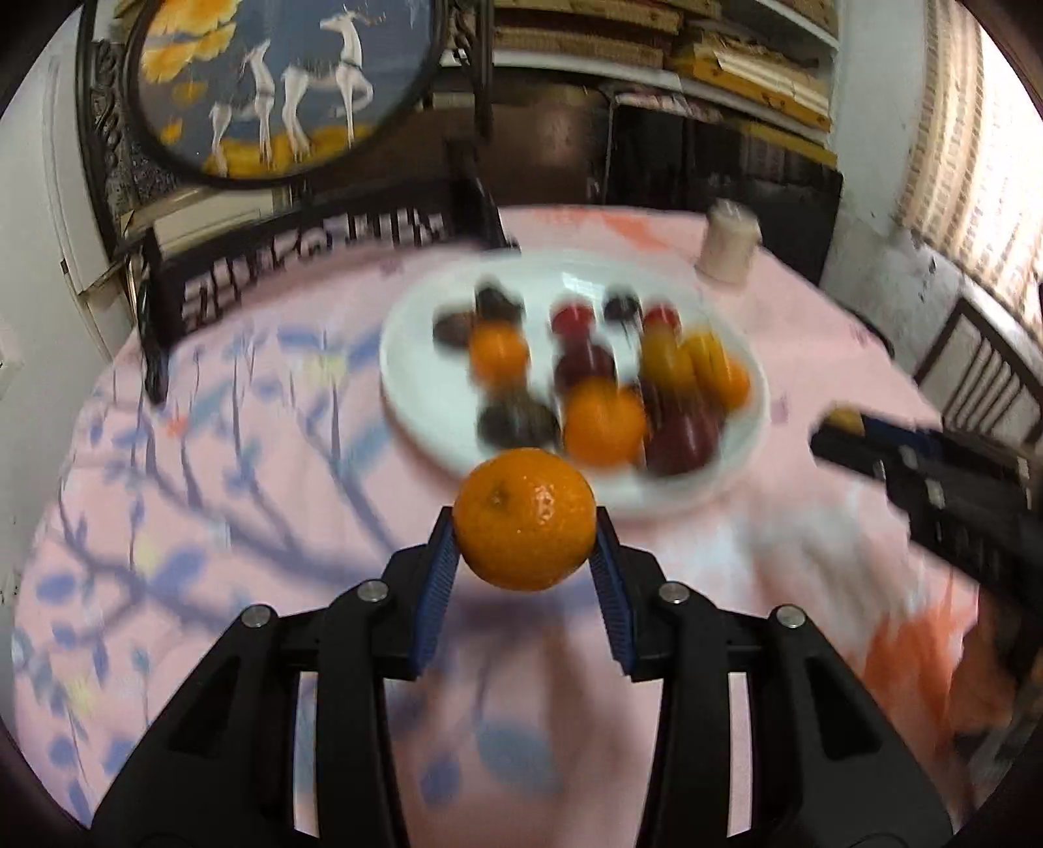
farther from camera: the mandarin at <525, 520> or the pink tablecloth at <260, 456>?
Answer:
the pink tablecloth
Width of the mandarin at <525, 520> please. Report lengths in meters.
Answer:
0.038 meters
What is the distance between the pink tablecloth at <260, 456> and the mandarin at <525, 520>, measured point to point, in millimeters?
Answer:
197 millimeters
